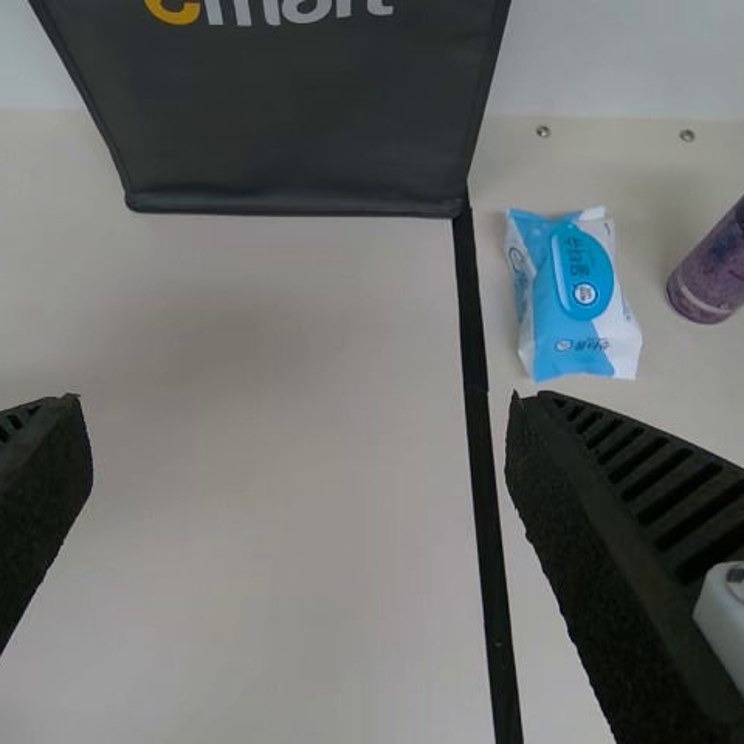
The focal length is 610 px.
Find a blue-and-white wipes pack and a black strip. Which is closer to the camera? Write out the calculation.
Blue-and-white wipes pack: pixel (580, 326), depth ≈ 44.1 cm
Black strip: pixel (493, 642), depth ≈ 39.5 cm
Depths: 39.5 < 44.1
Closer to the camera: black strip
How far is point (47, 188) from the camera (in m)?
0.545
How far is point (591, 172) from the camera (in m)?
0.564
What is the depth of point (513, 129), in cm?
58.4
